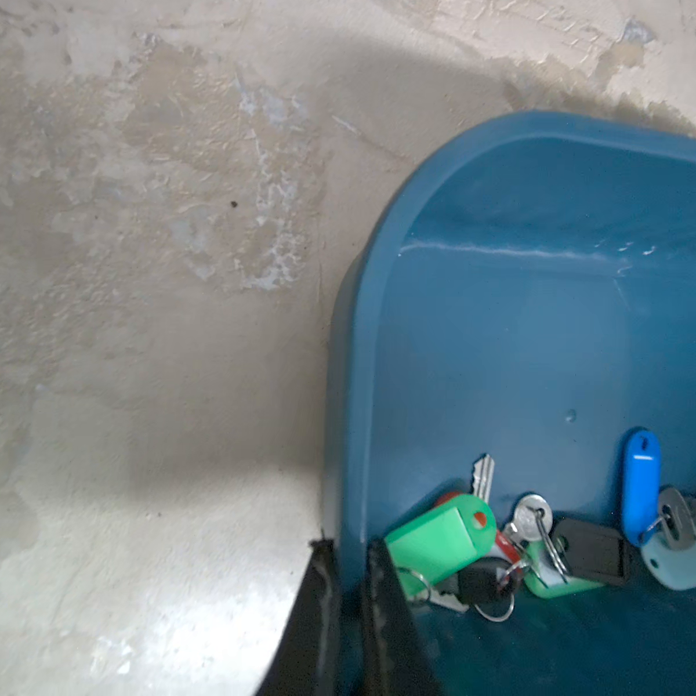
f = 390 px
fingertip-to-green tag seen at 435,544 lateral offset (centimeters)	right by 3.0
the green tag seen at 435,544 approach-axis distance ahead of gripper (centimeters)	3.6
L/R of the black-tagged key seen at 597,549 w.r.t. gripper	right
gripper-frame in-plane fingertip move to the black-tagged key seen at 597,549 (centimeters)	right by 10.5 and down by 6.5
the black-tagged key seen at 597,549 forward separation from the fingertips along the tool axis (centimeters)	4.9
